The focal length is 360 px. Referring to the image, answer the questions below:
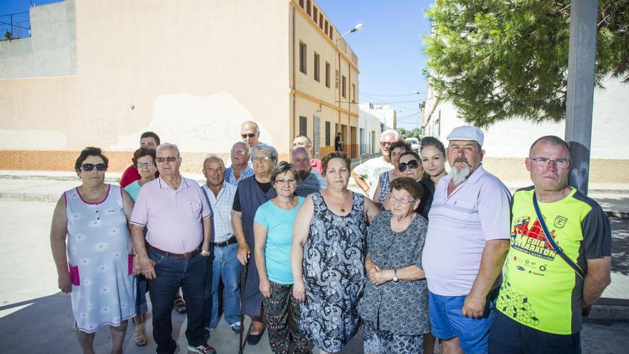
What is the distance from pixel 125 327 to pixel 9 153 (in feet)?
59.6

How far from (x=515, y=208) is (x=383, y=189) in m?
1.49

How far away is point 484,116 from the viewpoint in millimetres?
5230

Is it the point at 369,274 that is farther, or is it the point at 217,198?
the point at 217,198

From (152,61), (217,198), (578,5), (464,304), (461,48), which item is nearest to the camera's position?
(464,304)

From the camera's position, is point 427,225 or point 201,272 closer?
point 427,225

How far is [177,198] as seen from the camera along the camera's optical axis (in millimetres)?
2957

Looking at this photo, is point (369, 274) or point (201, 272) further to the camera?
point (201, 272)

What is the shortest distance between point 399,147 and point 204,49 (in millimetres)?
12459

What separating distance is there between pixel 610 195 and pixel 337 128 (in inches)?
558

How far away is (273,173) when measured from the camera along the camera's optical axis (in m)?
2.85

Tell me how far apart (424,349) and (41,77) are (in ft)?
62.8

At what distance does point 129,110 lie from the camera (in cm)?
1491

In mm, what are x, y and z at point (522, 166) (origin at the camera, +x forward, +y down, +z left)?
(12680, -379, -7338)

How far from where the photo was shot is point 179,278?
2959 millimetres

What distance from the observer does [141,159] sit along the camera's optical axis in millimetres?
3492

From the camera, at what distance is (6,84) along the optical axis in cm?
1608

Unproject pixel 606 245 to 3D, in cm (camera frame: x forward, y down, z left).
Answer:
(182, 35, -148)

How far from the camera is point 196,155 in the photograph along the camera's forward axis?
1438 cm

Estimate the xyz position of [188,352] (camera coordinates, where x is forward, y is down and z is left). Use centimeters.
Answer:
(319, 156, 112)

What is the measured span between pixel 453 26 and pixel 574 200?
332 centimetres

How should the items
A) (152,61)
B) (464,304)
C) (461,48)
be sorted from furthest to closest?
(152,61)
(461,48)
(464,304)

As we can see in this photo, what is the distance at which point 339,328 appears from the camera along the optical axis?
8.35 feet
